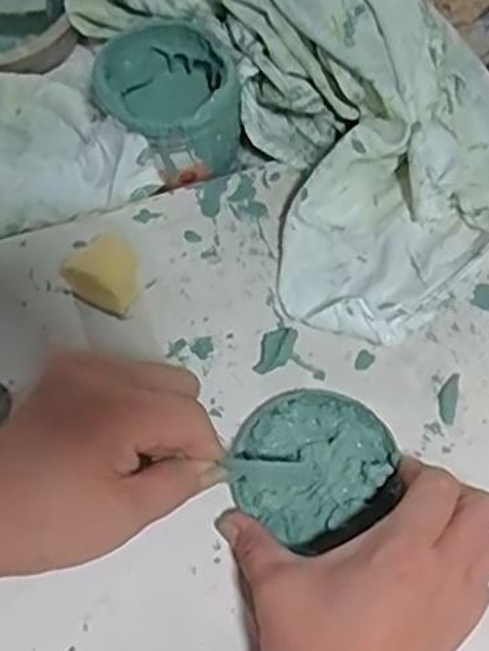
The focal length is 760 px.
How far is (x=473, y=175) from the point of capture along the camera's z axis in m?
0.454

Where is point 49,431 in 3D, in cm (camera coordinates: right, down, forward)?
(-7.3, 4.0, 29.0)

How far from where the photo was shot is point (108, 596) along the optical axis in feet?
1.232

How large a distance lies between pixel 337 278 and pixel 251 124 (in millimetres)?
115

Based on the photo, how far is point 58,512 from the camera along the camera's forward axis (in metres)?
0.295

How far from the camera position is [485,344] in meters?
0.418

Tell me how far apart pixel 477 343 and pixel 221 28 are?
0.239m

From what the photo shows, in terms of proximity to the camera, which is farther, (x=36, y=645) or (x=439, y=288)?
(x=439, y=288)

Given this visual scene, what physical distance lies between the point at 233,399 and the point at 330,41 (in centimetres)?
20.4

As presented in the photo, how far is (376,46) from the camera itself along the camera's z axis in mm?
413

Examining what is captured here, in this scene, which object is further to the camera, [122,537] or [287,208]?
[287,208]

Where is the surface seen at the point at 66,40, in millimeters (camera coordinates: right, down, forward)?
(-117, -189, 510)

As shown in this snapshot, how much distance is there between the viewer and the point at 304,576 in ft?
1.074

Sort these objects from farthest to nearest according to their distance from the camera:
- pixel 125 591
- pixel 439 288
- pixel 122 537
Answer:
pixel 439 288
pixel 125 591
pixel 122 537

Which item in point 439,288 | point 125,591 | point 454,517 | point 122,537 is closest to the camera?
point 122,537

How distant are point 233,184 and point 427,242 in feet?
0.395

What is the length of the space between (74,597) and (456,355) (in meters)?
0.234

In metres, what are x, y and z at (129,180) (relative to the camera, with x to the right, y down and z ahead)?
(-0.065, -0.083, 0.440)

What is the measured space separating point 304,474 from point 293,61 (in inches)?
9.31

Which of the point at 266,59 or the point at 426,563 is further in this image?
the point at 266,59

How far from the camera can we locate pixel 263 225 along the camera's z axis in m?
0.450

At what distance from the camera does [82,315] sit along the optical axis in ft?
1.423

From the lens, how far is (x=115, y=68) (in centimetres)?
45.2
